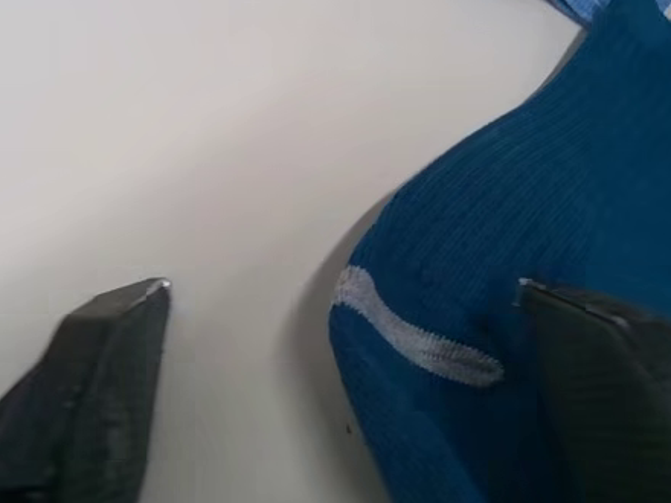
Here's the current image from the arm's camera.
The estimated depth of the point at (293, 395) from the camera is 10cm.
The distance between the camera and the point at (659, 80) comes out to 15cm.
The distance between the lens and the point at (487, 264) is 10cm.
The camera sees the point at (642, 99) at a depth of 14cm.
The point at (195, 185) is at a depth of 11cm.
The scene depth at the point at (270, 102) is 13cm.
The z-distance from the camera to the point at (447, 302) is 10cm.
